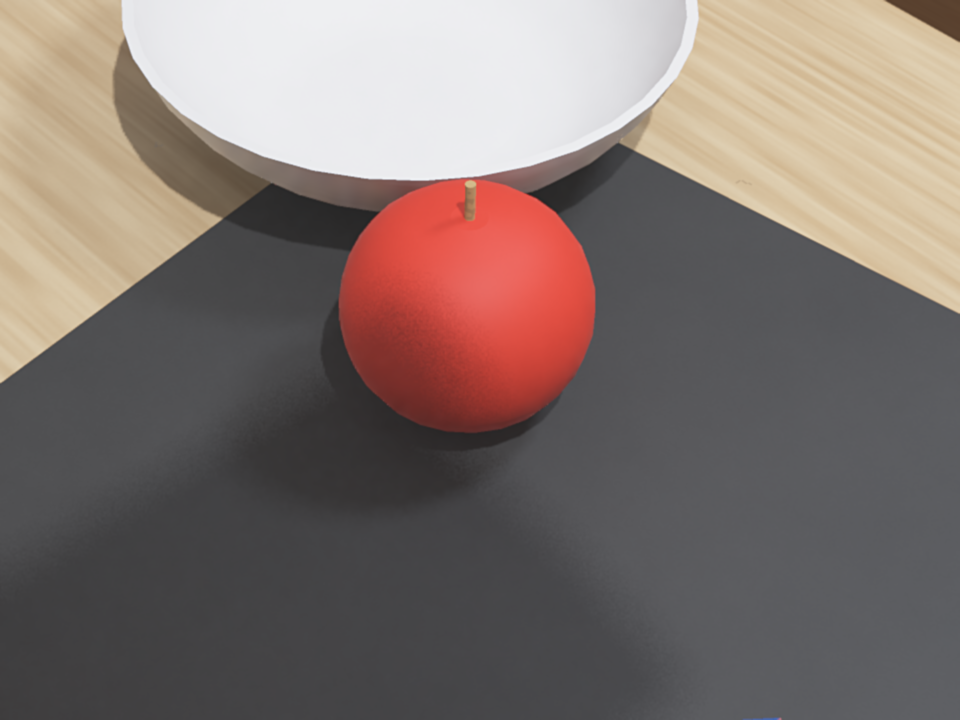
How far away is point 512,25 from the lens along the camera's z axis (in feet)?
1.92

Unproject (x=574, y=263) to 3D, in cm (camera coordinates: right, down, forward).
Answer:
(2.2, -2.3, 45.2)

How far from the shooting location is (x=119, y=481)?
0.46m

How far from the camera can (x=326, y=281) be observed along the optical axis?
1.684 ft

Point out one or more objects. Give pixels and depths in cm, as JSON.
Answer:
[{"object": "bowl", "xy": [409, 85], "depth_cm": 56.7}]

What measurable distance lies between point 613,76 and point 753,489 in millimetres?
145

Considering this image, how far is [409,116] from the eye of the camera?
0.56 m

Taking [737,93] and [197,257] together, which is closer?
[197,257]

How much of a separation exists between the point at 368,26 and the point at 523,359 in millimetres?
180

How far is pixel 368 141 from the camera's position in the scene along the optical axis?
54.8 centimetres

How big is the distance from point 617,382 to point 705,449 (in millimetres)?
30

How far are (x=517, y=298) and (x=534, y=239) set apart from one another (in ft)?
0.05

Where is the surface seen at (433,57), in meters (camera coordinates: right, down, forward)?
(-0.014, -0.090, 0.576)

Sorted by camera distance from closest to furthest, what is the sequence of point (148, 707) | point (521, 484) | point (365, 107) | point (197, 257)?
1. point (148, 707)
2. point (521, 484)
3. point (197, 257)
4. point (365, 107)

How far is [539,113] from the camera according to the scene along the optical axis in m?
0.56

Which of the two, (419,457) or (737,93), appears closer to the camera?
(419,457)

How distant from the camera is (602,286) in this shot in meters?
0.52

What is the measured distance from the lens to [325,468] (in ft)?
1.53
